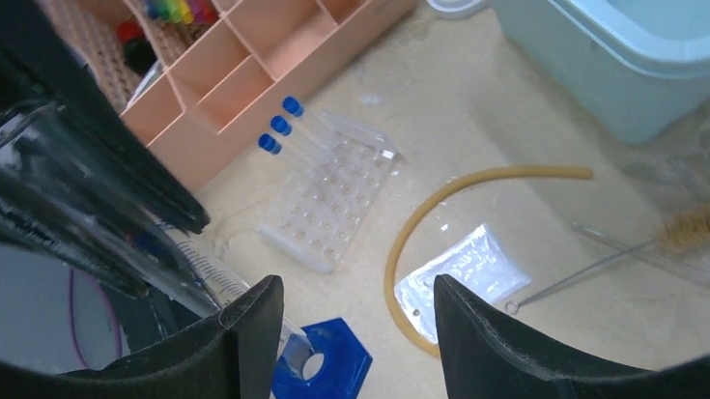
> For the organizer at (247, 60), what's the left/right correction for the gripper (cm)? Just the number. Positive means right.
-11.1
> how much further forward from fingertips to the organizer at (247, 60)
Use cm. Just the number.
31.3
